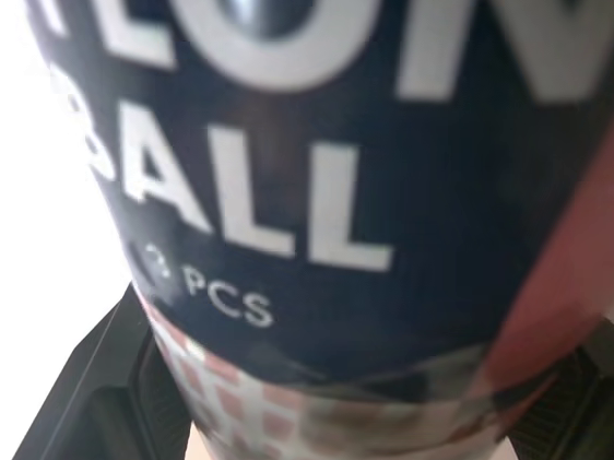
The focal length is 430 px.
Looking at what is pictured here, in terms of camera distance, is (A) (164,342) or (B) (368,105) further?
(A) (164,342)

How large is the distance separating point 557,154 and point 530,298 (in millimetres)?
16

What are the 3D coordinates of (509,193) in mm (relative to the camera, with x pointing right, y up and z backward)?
(17, 3, -36)

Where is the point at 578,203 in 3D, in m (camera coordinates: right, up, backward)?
(0.024, 0.002, -0.038)

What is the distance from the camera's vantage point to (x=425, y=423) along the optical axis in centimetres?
5.6

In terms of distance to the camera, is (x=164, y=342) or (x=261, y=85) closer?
(x=261, y=85)

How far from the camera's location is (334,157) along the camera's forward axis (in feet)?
0.113

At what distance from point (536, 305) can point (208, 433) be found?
0.048 m

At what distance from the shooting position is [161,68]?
0.035 m

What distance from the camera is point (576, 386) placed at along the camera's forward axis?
0.190 feet

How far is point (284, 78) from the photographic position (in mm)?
32

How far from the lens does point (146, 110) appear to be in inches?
1.50

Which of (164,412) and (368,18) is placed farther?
(164,412)

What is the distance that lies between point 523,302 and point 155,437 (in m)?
0.053

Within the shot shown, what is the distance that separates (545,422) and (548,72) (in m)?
0.052

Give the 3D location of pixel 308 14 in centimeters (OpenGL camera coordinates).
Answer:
(0.0, 1.5, -3.0)

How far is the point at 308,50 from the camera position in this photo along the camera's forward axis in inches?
1.22

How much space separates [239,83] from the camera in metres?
0.033

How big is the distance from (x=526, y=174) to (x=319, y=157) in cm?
1.7

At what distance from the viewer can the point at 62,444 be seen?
5.1 centimetres
